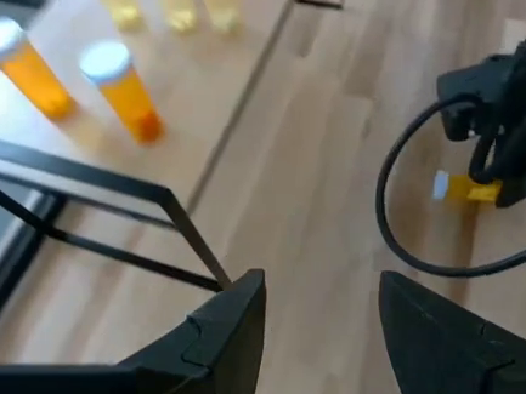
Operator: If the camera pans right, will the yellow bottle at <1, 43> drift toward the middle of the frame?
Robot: no
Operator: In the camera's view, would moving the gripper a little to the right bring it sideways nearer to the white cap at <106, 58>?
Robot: no
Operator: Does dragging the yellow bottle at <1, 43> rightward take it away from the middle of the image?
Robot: no
